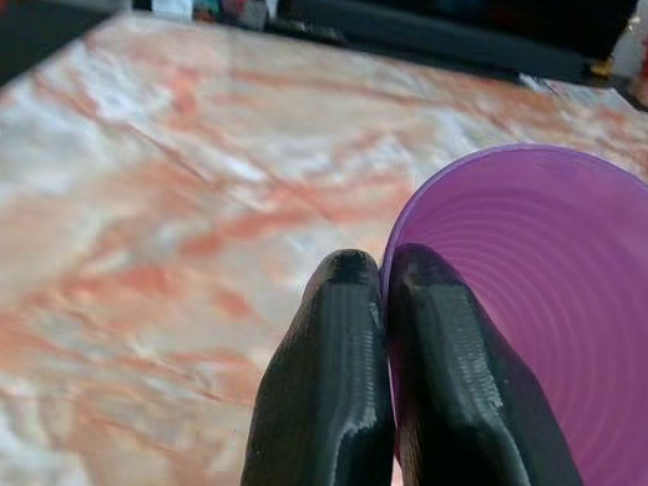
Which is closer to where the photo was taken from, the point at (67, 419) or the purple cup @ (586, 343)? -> purple cup @ (586, 343)
